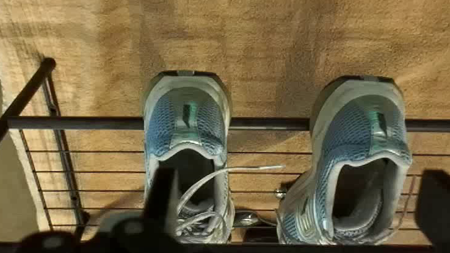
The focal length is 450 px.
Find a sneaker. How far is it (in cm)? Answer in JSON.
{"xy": [187, 97], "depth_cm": 38.9}
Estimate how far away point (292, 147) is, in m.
0.657
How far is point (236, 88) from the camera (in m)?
0.611
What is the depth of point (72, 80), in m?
0.607
